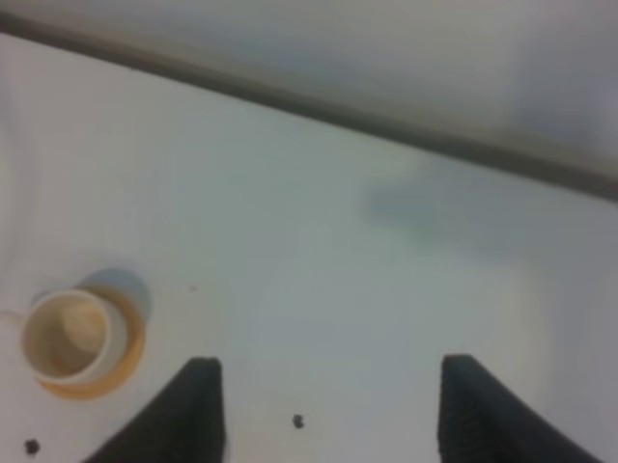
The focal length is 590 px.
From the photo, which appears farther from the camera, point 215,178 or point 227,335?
point 215,178

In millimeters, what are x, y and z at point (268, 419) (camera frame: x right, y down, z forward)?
(-28, 124, 393)

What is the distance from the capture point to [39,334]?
0.36 meters

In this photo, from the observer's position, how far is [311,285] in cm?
41.6

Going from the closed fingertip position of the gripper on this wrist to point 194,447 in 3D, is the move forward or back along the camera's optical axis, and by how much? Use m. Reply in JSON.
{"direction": "back", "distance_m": 0.025}

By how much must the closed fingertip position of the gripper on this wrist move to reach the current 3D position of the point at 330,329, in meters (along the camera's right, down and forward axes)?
(0.011, 0.038, 0.289)

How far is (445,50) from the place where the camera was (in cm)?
39.1

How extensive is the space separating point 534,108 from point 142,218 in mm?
292

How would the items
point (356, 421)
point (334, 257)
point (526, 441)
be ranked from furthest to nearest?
point (334, 257)
point (356, 421)
point (526, 441)

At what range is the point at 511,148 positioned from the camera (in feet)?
1.59

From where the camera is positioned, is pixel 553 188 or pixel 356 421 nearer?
pixel 356 421

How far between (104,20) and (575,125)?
37.6cm

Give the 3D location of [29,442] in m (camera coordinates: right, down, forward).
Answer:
(-0.182, 0.135, 0.383)

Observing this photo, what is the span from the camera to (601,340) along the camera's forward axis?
0.42m

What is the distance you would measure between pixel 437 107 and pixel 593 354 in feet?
0.70

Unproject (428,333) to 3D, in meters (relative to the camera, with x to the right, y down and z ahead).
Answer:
(0.082, 0.070, 0.411)

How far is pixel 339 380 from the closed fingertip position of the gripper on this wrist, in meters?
0.29

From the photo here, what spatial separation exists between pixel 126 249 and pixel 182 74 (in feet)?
0.58

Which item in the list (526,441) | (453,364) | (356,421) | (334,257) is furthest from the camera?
(334,257)

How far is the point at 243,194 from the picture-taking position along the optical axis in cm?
43.1

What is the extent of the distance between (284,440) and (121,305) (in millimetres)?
140

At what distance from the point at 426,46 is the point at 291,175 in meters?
0.13

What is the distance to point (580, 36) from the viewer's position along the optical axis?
341 mm

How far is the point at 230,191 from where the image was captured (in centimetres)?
43.1

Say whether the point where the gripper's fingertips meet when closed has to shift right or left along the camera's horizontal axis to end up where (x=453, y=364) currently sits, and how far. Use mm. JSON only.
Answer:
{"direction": "right", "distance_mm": 24}

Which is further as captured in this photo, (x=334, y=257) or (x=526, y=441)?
(x=334, y=257)

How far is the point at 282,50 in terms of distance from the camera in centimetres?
44.8
